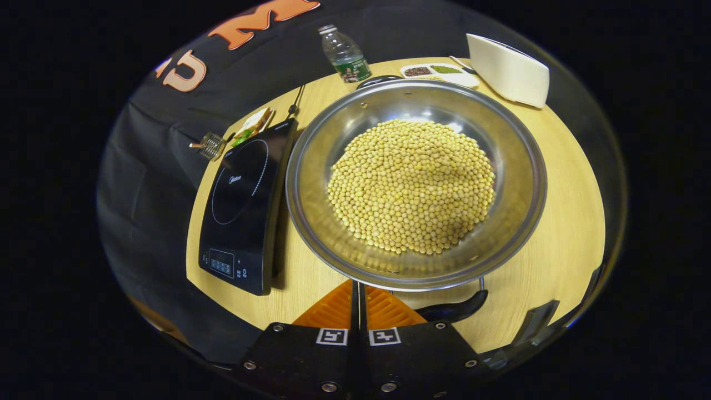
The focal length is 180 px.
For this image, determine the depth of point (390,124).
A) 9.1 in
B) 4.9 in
A
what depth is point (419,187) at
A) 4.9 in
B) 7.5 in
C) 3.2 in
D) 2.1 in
B
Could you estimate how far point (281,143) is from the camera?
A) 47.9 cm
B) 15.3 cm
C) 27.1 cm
C
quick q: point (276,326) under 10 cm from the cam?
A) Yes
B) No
A
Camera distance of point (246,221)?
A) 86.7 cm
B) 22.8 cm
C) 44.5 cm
B
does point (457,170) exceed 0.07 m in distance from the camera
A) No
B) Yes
B
